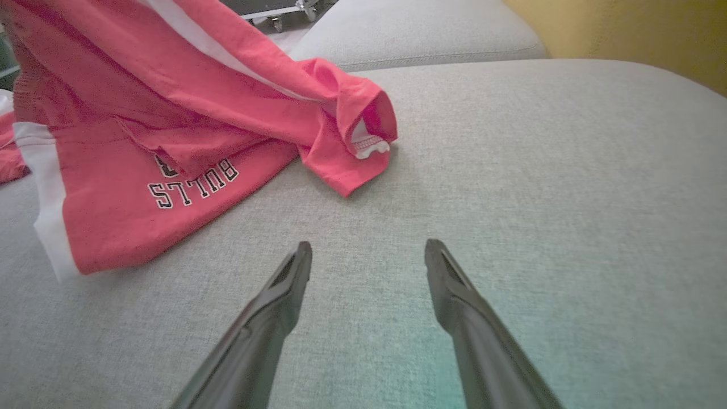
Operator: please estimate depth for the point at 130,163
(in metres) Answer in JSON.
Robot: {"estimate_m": 0.197}
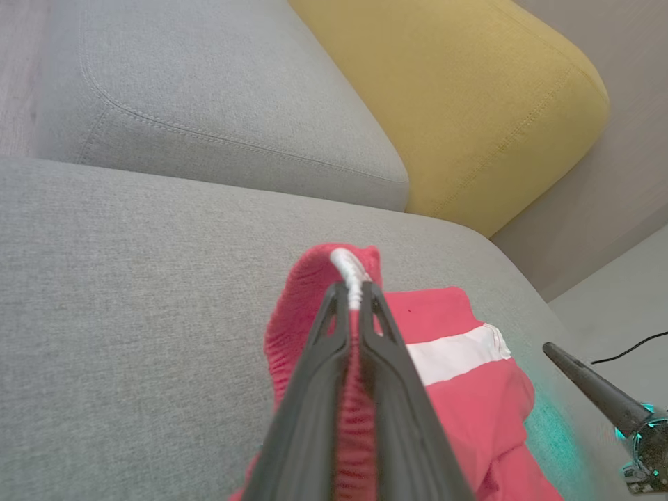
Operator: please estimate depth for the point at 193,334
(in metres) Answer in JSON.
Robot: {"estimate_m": 0.187}
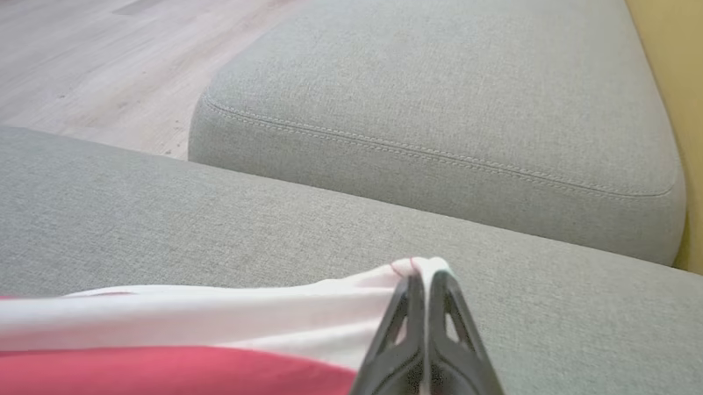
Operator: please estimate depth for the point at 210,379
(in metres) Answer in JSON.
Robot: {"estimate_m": 0.159}
